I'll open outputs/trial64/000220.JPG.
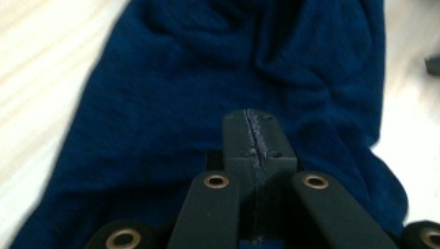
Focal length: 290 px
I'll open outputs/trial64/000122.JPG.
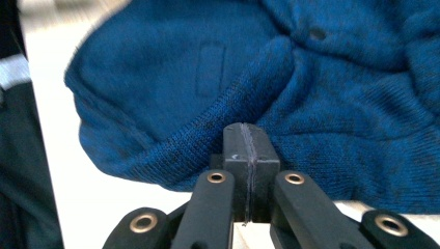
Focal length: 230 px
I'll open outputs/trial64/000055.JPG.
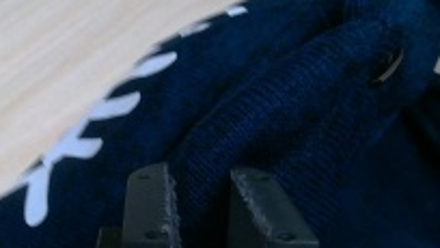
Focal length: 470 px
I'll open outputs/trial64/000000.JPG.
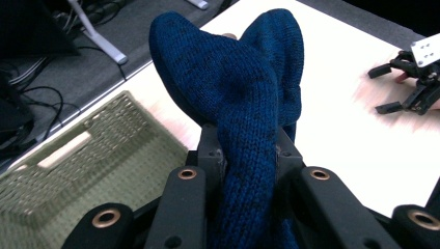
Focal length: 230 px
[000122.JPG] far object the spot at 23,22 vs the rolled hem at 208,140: the spot at 23,22
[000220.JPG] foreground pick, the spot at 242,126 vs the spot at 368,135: the spot at 242,126
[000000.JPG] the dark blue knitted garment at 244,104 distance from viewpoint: 0.09 m
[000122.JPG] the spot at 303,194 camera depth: 0.06 m
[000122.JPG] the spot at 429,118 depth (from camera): 0.11 m
